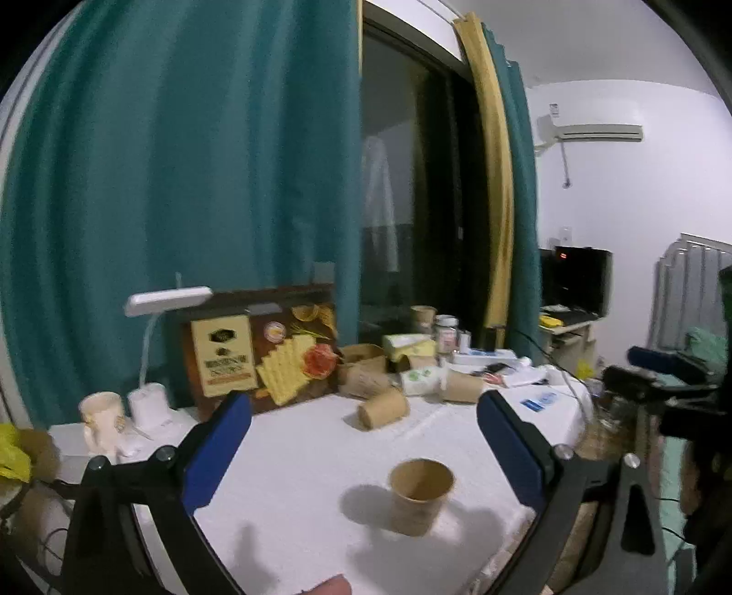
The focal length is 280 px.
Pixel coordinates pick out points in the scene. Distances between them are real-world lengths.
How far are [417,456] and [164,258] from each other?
1.979ft

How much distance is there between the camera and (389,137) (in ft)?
4.790

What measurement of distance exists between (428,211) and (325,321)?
1038mm

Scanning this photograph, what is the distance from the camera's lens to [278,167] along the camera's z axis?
59.3 centimetres

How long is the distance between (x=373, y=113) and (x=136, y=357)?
1594mm

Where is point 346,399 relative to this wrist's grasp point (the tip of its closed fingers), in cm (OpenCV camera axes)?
(-3.8, 16.1, 47.9)

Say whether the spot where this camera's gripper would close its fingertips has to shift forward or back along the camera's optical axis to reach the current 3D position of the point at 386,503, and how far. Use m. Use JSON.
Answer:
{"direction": "forward", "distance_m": 0.182}

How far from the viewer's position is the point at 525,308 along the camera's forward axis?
44.11 inches

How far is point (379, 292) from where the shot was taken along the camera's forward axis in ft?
5.270

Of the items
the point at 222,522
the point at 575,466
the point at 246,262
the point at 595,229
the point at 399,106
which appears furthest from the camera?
the point at 595,229

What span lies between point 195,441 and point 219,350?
45.0cm

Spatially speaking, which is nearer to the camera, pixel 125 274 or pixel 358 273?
pixel 125 274

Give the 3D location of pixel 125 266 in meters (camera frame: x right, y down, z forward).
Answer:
(-0.472, -0.091, 0.406)

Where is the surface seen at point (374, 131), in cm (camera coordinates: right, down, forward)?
(6.5, -103.2, 137.5)

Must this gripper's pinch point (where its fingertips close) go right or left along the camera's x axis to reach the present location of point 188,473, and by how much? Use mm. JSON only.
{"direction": "left", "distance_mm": 50}

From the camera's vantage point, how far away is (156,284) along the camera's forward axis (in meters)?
0.462

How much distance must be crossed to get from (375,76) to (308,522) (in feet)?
6.408

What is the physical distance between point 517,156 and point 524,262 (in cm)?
51.4

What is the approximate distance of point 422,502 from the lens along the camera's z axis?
229mm

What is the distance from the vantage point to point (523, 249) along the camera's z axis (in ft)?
3.592

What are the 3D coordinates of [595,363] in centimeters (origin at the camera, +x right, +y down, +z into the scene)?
(171.6, 38.0, 152.3)

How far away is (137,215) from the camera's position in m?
0.400

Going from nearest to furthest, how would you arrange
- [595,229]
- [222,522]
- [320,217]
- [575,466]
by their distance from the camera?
[575,466] < [222,522] < [320,217] < [595,229]

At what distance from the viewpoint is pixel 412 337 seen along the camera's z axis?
753 millimetres

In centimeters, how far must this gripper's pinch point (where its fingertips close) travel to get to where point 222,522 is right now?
31.8

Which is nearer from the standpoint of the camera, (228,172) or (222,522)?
(222,522)

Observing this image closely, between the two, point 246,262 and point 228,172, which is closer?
point 228,172
